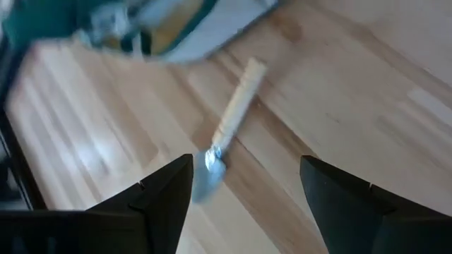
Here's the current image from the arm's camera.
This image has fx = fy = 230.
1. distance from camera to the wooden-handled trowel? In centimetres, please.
22 centimeters or so.
